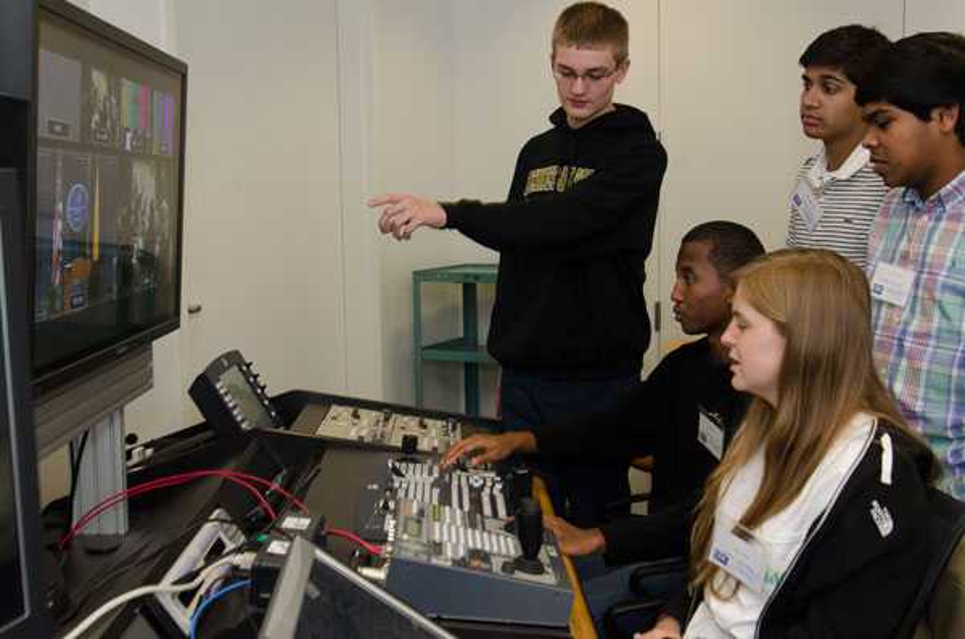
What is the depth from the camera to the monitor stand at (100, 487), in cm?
119.2
